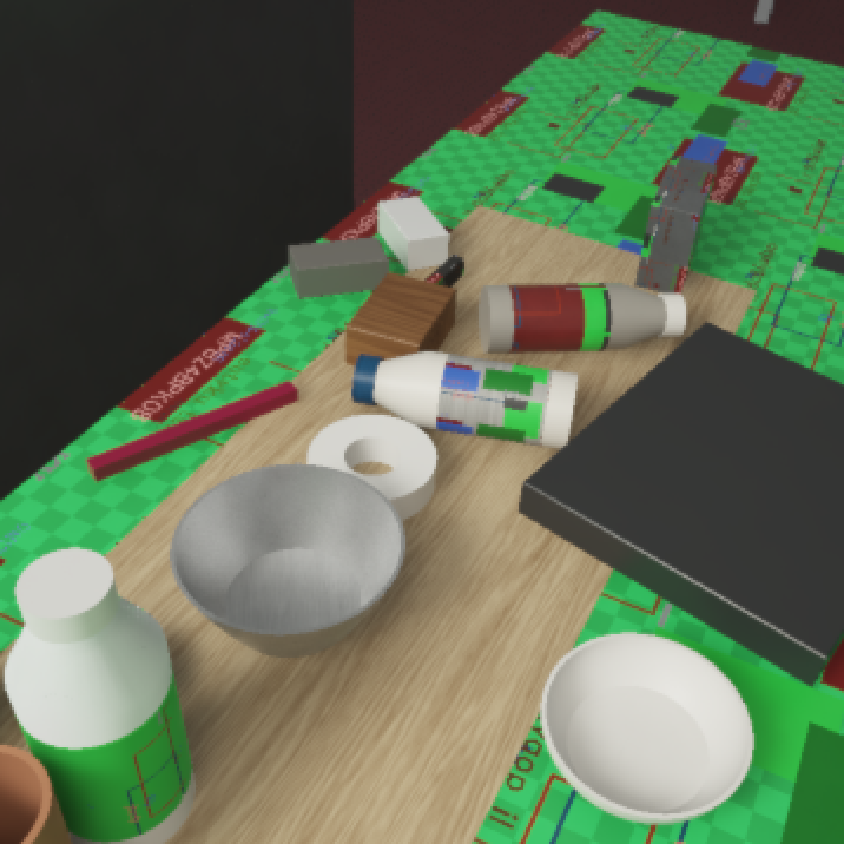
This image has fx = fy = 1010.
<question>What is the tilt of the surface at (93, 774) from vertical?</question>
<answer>roughly 0°</answer>
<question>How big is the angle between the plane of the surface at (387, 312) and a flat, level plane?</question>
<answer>roughly 0°</answer>
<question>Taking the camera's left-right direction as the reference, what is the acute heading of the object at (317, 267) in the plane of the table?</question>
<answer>roughly 16°</answer>
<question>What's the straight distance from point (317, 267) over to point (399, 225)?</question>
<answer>roughly 0.080 meters</answer>
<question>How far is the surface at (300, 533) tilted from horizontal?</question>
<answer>roughly 63°</answer>
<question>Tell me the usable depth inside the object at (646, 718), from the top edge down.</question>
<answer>roughly 0.022 meters</answer>
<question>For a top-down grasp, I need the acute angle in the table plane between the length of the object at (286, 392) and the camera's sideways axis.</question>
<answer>roughly 36°</answer>
